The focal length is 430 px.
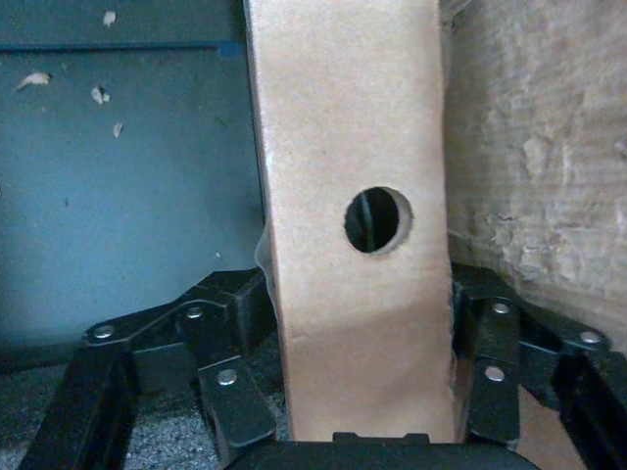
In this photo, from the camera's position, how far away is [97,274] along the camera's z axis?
0.803ft

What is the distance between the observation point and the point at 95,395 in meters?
0.08

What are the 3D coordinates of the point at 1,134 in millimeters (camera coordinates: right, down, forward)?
(-161, -52, 228)

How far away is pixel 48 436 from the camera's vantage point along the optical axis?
2.95 inches

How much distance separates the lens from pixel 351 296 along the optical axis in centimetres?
11.9

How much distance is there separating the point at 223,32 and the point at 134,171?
0.09m

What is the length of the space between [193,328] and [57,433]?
0.122 feet

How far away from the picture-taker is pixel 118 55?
0.763ft

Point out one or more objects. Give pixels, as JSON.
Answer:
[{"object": "cardboard box", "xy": [357, 205]}]

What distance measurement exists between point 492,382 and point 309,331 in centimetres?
5.0

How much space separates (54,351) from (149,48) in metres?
0.18

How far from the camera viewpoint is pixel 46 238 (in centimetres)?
23.8

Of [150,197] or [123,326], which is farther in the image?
[150,197]

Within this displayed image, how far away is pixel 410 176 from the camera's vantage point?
0.395ft

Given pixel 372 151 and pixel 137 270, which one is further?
pixel 137 270

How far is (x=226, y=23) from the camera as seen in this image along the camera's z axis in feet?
0.78

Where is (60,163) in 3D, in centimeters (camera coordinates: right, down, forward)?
(-13.5, -3.8, 23.5)
